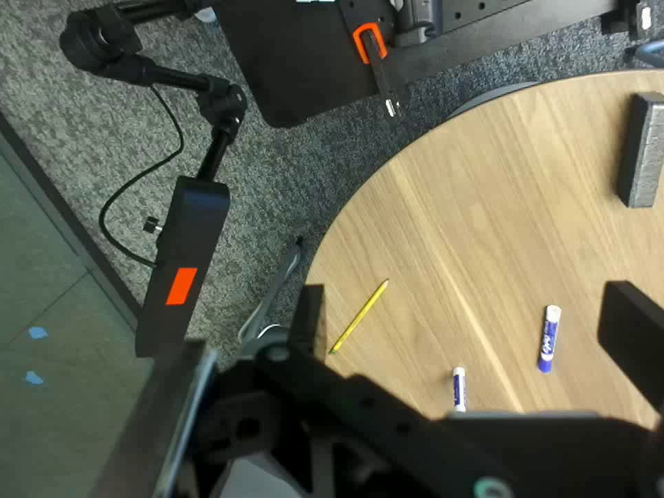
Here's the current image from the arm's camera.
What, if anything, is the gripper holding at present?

The gripper does not appear to be holding anything.

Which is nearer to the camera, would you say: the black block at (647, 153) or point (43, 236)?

the black block at (647, 153)

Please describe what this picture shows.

The picture shows a downward view past dark gripper parts of a round wooden table with a few small items on it, beside a grey carpeted floor and black equipment with orange markings.

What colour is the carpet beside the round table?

The carpet is grey.

